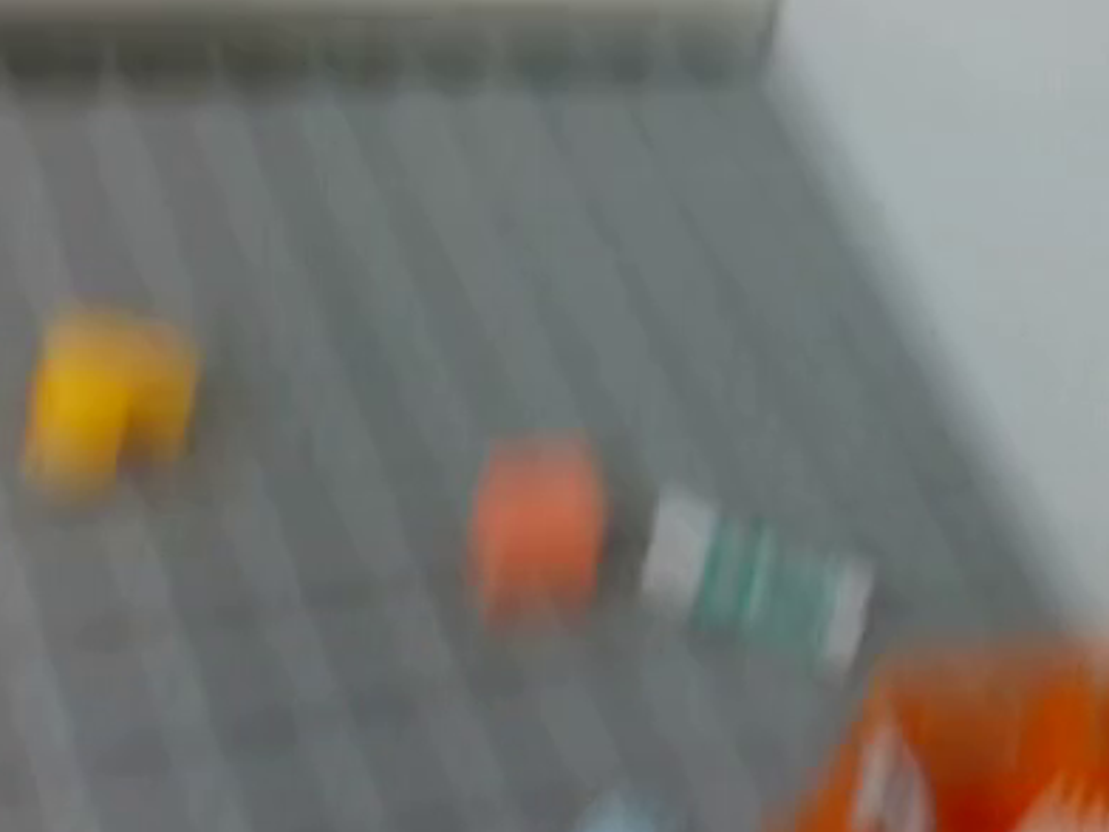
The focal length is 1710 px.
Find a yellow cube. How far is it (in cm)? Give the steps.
Location: (120, 377)
Endpoints: (36, 390), (188, 421)
Apparent size = sqrt((188 - 36)^2 + (421 - 390)^2) = 155 px
Real size ≈ 5.1 cm
Distance = focal length * real size / apparent size = 1710 * 5.1 / 155 = 56.3 cm
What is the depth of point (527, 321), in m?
0.67
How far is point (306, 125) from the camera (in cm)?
70.0
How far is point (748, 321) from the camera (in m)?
0.71
